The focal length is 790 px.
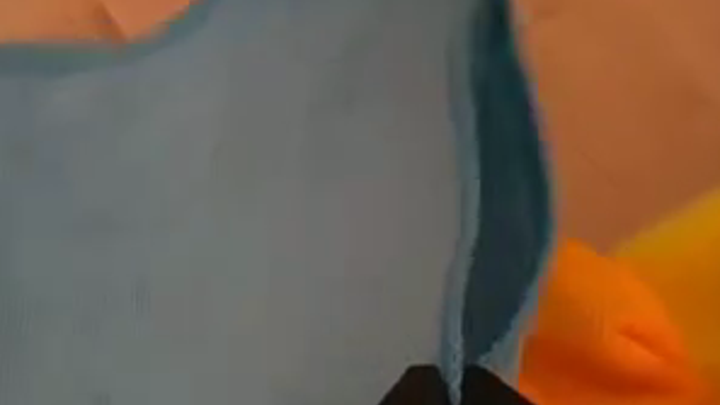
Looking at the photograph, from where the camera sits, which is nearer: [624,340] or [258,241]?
[624,340]

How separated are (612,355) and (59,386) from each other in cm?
16.1

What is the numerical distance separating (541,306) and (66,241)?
153 millimetres

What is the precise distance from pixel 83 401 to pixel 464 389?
174 mm

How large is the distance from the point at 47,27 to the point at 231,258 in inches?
4.60

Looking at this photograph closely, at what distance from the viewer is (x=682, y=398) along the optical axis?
0.634 feet

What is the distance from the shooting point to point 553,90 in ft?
1.015

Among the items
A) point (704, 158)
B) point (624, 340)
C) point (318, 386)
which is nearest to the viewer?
point (624, 340)

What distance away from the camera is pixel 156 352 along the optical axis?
24.2 cm

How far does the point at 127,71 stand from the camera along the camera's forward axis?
0.956ft

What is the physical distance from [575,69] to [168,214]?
168mm

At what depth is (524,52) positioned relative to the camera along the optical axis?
1.042 feet

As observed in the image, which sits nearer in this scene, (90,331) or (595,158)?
(90,331)

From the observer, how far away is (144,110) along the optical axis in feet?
0.930

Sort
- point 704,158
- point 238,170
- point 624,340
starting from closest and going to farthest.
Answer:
point 624,340, point 238,170, point 704,158

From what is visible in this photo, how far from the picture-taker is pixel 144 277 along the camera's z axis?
0.254 meters

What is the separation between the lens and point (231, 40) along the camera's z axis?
29.7cm

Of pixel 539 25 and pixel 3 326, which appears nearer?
pixel 3 326

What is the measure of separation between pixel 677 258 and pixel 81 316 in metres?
0.184

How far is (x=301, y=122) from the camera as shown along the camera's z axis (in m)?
0.277

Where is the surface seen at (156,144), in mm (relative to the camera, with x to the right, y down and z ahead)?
(-70, -20, 277)

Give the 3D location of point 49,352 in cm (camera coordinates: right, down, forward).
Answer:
(-9.5, 4.6, 24.1)

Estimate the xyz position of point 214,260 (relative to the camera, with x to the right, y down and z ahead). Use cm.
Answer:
(-4.7, 1.9, 25.6)
